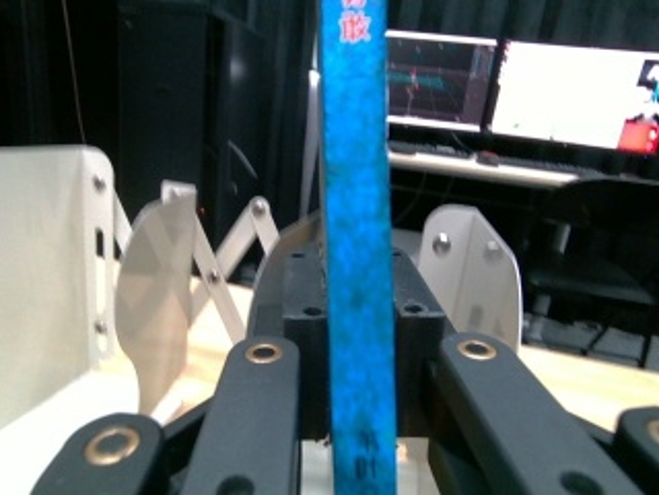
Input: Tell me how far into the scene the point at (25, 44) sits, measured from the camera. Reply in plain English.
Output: Approximately 1.2m.
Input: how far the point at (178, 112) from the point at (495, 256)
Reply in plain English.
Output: ~1.5m
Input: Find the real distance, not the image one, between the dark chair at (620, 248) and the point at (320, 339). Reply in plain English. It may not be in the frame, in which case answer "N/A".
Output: It comes to 2.2m.
